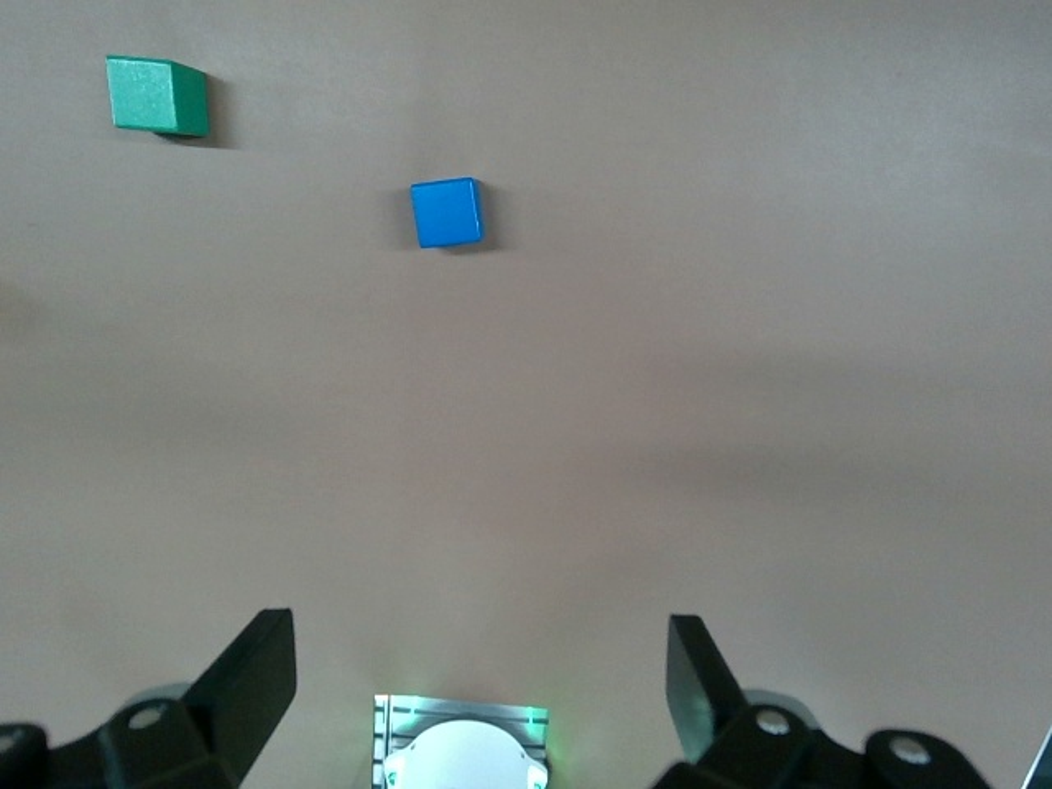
Input: What's the range from the camera to the blue block near (447, 206)?
(a) 27.3 centimeters
(b) 163.2 centimeters
(c) 89.9 centimeters
(d) 49.5 centimeters
Output: d
Input: Test: the blue block near (447, 206) width greater than 10 centimeters?
(a) Yes
(b) No
Output: b
